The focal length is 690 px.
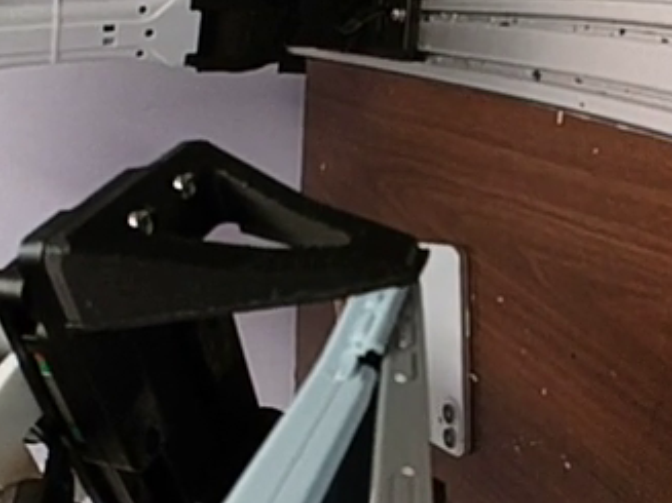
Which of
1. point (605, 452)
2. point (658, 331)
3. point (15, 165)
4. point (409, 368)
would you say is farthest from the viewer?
point (15, 165)

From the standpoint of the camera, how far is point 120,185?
164mm

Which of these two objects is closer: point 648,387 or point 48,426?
point 48,426

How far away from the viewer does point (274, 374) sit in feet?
2.882

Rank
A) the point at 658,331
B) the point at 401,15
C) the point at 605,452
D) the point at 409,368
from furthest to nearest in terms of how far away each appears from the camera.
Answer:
the point at 401,15, the point at 605,452, the point at 658,331, the point at 409,368

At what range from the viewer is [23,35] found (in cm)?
42.8

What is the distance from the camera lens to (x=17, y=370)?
16.7cm

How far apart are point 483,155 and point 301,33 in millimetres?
195

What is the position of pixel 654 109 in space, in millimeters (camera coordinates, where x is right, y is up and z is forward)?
(141, 65, 282)

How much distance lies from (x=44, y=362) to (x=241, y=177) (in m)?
0.070

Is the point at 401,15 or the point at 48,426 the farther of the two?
the point at 401,15

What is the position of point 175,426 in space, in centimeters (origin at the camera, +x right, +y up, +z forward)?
(-4.9, -5.3, 20.3)

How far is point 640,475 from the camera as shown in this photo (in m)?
0.301

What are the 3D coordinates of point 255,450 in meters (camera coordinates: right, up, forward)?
(-0.027, -0.066, 0.223)

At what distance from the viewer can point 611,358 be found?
1.050 feet

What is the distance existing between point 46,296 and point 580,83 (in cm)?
27.6

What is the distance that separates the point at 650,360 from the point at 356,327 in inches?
8.54

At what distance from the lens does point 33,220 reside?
0.716 meters

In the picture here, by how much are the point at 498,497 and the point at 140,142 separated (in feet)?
1.729

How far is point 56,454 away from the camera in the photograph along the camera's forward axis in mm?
169

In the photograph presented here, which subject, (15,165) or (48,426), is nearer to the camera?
(48,426)

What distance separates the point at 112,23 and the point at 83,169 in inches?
11.87

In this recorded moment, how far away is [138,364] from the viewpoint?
0.178m
